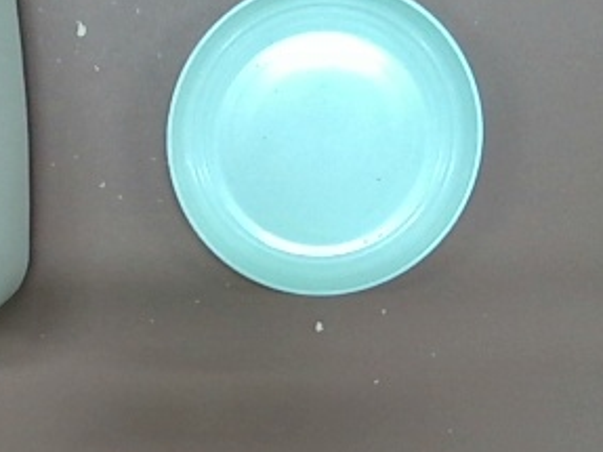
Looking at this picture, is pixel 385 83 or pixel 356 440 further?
pixel 356 440

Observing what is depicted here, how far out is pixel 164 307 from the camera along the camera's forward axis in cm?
56.0

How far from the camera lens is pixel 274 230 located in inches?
21.58

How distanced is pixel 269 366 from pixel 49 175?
0.201m

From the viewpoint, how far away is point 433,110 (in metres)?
0.539

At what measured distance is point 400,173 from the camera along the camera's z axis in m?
0.548

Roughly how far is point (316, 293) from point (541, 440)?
20.3 centimetres

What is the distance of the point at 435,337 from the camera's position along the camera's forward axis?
1.888ft

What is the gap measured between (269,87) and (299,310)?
0.151 m

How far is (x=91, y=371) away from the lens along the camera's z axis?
56.4 centimetres

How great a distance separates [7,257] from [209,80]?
0.550ft

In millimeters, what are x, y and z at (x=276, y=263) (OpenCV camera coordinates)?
(-17, 26, 544)

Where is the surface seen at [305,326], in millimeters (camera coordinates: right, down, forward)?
(2, 71, 569)

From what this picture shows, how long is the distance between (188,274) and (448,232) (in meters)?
0.178

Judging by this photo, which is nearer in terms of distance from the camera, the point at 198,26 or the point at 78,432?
the point at 198,26

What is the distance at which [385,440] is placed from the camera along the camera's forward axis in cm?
58.5

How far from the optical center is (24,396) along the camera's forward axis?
1.848 feet

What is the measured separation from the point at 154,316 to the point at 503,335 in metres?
0.243

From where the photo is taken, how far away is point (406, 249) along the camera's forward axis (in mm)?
546

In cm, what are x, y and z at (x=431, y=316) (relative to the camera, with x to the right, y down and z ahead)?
(8.9, 6.3, 57.3)

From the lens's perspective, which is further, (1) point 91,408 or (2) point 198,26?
(1) point 91,408
